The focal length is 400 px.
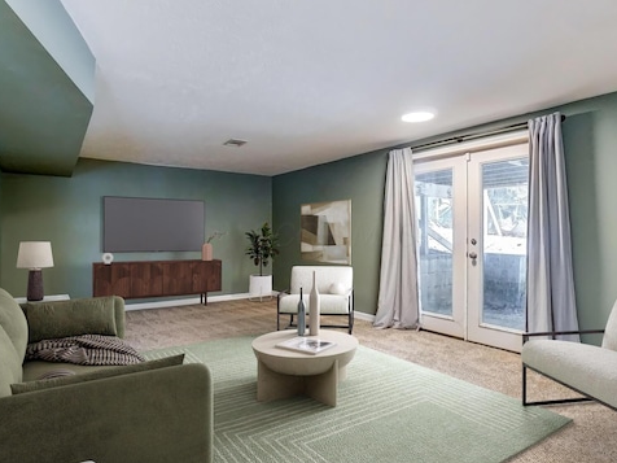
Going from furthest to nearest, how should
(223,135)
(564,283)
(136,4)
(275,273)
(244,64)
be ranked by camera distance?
(275,273) → (223,135) → (564,283) → (244,64) → (136,4)

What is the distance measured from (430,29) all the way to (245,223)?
5.70 metres

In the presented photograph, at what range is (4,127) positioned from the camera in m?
3.41

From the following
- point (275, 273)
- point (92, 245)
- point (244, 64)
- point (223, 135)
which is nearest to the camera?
point (244, 64)

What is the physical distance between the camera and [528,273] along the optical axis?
354 centimetres

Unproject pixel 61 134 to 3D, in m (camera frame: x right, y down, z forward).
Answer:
(-2.09, -0.83, 3.60)

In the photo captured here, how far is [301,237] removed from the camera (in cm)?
687

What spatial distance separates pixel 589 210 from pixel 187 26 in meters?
3.31

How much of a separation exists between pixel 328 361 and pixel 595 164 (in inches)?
107

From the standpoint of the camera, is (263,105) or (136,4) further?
(263,105)

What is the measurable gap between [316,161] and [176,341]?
128 inches

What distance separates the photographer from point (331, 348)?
2762mm

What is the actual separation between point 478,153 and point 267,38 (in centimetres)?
272

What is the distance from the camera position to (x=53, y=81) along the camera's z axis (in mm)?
2356

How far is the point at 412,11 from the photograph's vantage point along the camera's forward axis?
6.60 feet

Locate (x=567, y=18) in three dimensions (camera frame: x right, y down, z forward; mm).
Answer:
(1348, -1107, 2026)

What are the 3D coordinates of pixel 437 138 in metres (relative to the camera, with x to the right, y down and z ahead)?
(1.49, -1.08, 4.58)

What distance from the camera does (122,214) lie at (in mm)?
6451

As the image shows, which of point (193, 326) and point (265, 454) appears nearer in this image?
point (265, 454)

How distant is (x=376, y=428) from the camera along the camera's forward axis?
2.34 metres

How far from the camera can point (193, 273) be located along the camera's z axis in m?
6.48

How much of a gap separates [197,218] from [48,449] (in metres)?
5.97

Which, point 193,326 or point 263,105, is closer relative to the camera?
point 263,105
